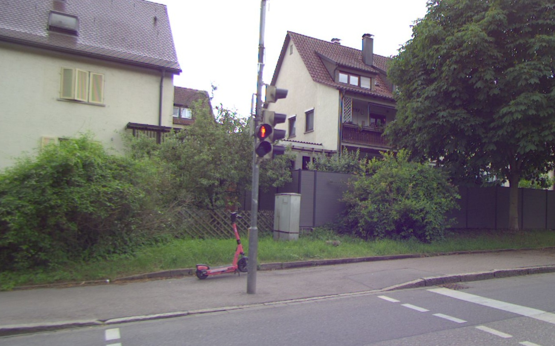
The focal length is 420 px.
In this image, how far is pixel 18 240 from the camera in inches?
324

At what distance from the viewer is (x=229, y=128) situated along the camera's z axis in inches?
532

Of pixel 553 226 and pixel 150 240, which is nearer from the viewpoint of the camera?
pixel 150 240

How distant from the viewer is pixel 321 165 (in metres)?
16.5

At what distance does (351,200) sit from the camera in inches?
519

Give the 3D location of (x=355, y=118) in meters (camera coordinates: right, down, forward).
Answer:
(4.73, -3.15, 25.15)

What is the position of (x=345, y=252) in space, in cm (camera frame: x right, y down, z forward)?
(170, 190, 1022)

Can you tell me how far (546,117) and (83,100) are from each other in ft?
58.8

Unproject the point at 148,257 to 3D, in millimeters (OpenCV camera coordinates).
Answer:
(-2620, 1682, 8878)

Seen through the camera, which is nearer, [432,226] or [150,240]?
[150,240]

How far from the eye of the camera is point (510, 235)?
14215 millimetres

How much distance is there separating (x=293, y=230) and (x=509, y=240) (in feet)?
25.0

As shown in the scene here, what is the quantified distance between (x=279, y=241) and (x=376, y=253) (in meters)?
2.52

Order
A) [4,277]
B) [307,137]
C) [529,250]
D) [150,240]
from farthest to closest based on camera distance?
[307,137], [529,250], [150,240], [4,277]

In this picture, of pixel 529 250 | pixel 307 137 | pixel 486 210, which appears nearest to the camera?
pixel 529 250

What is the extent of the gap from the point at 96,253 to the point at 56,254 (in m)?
0.81

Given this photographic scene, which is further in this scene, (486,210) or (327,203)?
(486,210)

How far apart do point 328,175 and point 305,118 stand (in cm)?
1214

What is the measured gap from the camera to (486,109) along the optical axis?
15515 mm

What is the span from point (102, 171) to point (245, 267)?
369 centimetres

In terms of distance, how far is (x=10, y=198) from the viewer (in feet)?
25.9

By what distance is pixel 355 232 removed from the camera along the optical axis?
1310cm

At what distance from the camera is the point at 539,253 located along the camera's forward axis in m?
11.0
